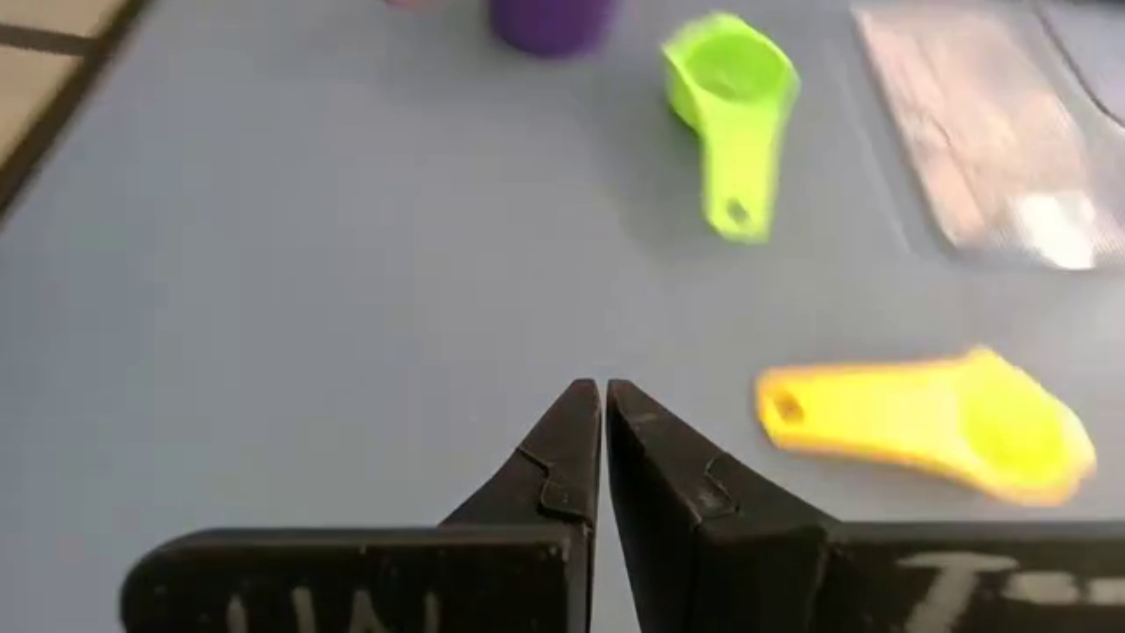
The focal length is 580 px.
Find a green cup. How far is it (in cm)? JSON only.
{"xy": [732, 72], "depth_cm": 33.4}
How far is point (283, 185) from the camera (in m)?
0.285
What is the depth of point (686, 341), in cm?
27.6
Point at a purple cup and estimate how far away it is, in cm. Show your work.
Position in the image: (540, 29)
Opposite edges: (493, 29), (607, 29)
Apparent size = 607 - 493 = 114 px
Physical size ≈ 6.8 cm
Depth = focal length × physical size / apparent size = 580 × 6.8 / 114 = 34.6 cm
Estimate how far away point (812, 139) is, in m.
0.334
